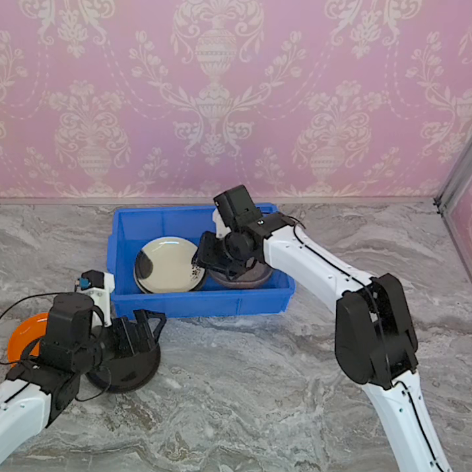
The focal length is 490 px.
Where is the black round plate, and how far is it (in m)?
(116, 376), 0.919 m
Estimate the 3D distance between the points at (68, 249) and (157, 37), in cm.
50.6
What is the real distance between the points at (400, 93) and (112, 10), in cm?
61.3
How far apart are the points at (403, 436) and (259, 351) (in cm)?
36.3
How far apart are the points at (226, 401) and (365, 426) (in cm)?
25.2
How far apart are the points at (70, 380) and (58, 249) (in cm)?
54.5
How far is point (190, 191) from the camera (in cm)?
125.5
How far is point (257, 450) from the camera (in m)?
0.854
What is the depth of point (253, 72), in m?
0.996
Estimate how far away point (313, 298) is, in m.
1.055
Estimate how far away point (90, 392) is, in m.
0.918
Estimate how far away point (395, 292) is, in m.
0.635
